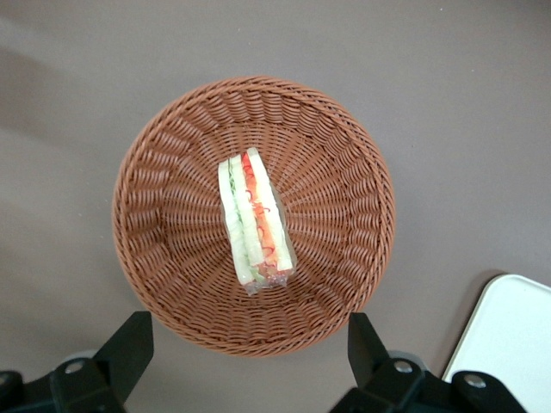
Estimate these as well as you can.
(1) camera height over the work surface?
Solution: around 39.7 cm
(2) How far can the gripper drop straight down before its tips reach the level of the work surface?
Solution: around 23.9 cm
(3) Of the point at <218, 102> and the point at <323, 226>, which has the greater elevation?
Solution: the point at <218, 102>
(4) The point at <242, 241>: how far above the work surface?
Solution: around 11.3 cm
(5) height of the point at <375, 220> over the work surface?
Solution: around 4.7 cm
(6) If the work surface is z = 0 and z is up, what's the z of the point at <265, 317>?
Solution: around 2.3 cm
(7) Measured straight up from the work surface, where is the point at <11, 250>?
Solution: around 0.0 cm
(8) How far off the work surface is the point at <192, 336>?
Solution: around 5.1 cm
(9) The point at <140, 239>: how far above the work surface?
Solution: around 3.4 cm
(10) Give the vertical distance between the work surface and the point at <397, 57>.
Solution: around 0.0 cm
